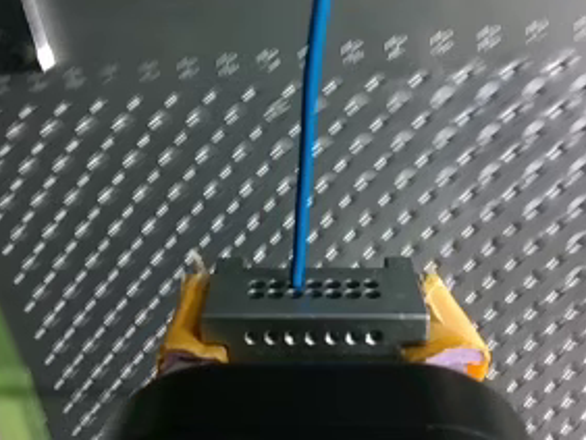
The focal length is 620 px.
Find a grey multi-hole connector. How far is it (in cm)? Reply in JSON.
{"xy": [345, 320], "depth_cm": 11.1}
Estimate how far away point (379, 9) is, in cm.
27.6
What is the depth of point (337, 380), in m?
0.081
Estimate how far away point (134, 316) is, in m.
0.372
